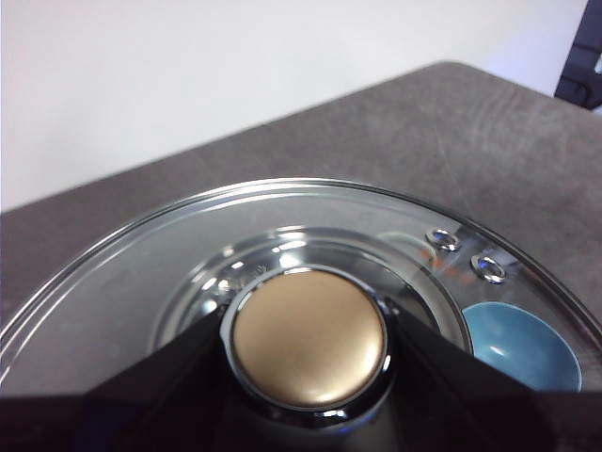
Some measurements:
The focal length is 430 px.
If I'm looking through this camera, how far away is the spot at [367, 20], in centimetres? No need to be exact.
86 centimetres
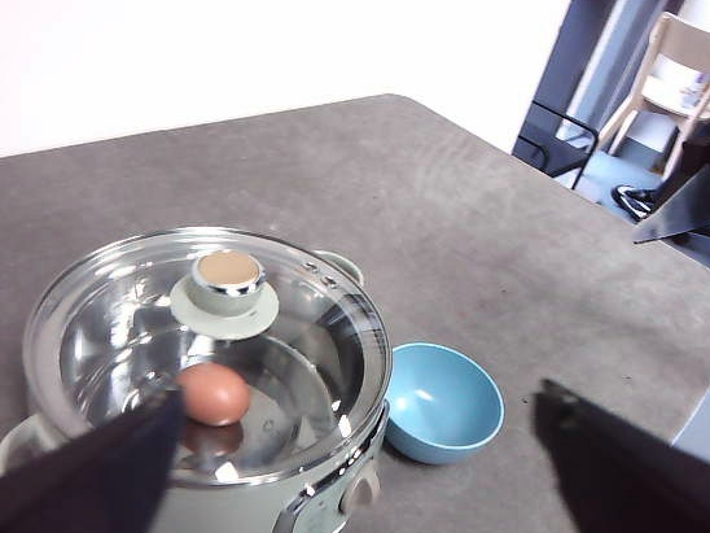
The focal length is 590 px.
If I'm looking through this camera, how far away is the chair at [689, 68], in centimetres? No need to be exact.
263 centimetres
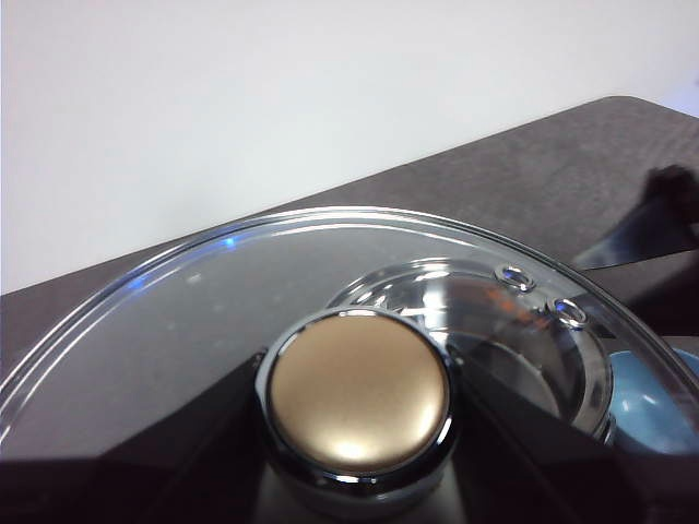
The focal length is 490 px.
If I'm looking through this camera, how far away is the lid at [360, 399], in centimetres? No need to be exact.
10 centimetres
